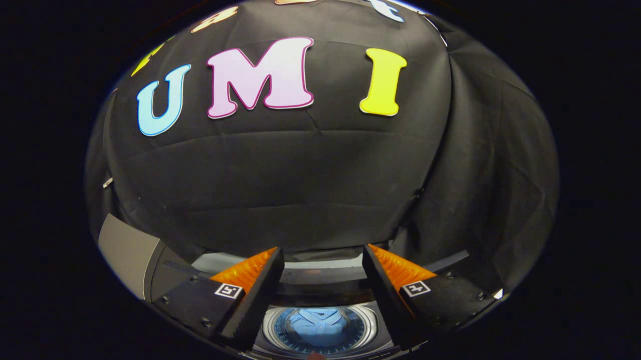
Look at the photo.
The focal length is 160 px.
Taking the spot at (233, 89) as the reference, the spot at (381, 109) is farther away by 0.10 m.
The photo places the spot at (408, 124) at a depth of 0.48 m.
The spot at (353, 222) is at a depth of 0.74 m.
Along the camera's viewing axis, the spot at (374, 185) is 0.62 m out.
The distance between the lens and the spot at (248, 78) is 0.33 m.
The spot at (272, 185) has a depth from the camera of 0.56 m.
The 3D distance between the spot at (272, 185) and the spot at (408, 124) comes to 0.55 m.
